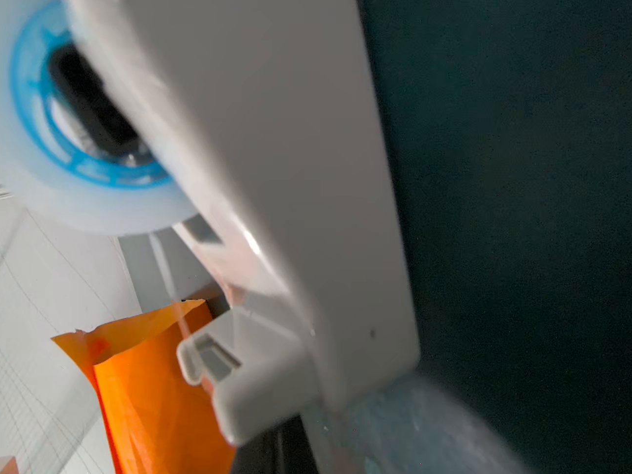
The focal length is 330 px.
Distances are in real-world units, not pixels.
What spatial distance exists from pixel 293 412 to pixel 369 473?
7.3cm

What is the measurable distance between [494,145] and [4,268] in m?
0.88

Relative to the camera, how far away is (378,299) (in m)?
0.07

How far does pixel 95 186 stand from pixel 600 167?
82mm

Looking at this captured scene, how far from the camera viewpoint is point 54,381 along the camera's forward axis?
635 millimetres

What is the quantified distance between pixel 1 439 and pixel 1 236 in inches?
14.90

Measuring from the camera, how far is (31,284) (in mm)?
631

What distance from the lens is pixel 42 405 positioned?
618 mm

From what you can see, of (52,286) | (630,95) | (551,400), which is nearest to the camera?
(630,95)

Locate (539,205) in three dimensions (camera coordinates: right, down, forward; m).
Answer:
(0.035, -0.005, 0.059)

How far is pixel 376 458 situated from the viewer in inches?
4.59

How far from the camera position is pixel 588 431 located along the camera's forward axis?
0.213 ft

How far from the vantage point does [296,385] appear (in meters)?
0.07

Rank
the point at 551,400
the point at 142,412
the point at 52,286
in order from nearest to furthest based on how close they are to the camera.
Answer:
the point at 551,400 < the point at 142,412 < the point at 52,286

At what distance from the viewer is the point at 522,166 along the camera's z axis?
5.9 cm

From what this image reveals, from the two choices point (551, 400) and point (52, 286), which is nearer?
point (551, 400)

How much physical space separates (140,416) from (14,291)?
70.3 centimetres

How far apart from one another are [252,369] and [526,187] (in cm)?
5.6

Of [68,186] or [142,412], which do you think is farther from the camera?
[142,412]

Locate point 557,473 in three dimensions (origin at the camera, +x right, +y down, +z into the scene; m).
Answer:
(0.044, 0.041, 0.072)

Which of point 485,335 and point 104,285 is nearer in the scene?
point 485,335

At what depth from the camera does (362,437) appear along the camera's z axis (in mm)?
120

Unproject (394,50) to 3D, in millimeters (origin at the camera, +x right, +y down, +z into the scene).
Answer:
(15, -35, 67)
